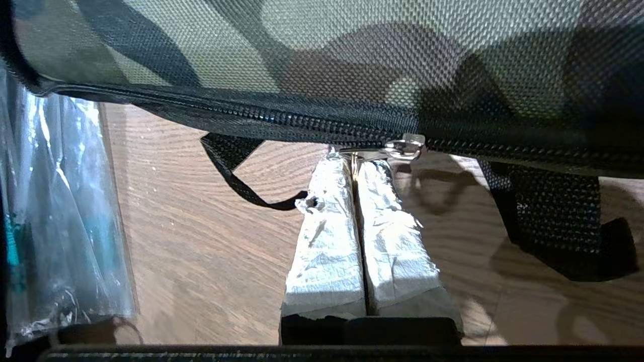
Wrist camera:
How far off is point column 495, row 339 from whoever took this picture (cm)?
25.2 cm
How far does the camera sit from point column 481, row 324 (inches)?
10.1 in
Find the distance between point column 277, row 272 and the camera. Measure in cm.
33.8 cm
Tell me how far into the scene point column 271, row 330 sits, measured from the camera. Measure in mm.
357 mm
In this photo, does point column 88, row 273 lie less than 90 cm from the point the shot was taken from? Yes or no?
yes
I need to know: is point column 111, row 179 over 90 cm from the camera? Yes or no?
no
